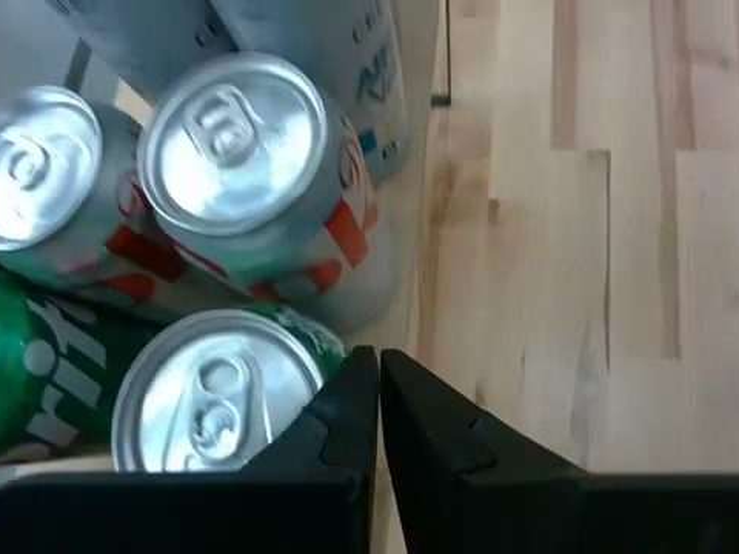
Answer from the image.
Looking through the camera, the surface at (619, 145) is about 0.390m away.
The picture puts the surface at (527, 291) at a depth of 0.370m.
The estimated depth of the surface at (681, 410) from the camera is 0.333m.
The distance from the camera to the surface at (237, 160) is 0.130m.
The surface at (404, 119) sits deeper in the scene than the surface at (76, 413), by 0.069m.
